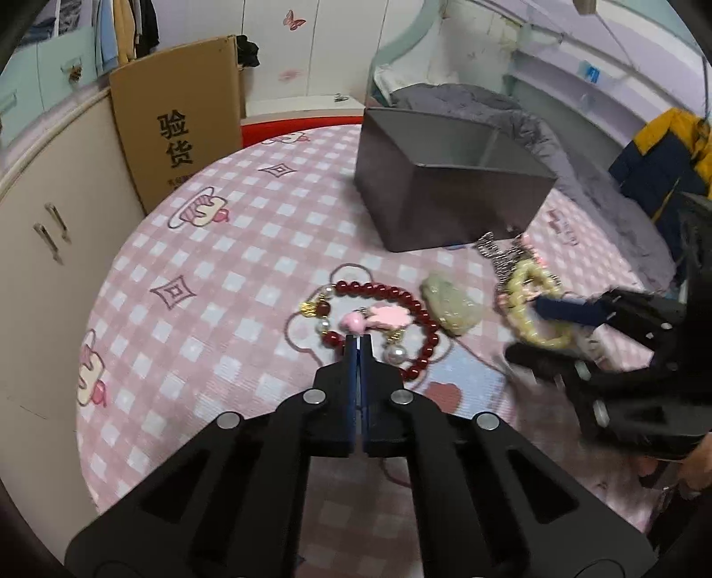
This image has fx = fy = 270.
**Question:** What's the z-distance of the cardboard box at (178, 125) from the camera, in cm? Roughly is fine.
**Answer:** 67 centimetres.

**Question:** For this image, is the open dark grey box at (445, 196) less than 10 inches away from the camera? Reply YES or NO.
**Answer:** YES.

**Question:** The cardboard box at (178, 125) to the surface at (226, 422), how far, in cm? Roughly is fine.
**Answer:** 99 centimetres.

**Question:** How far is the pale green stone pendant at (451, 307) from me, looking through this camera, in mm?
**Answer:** 155 millimetres.

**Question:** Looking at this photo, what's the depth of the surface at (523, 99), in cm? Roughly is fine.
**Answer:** 153 centimetres.

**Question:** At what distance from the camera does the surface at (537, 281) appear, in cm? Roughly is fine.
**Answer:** 18 centimetres.

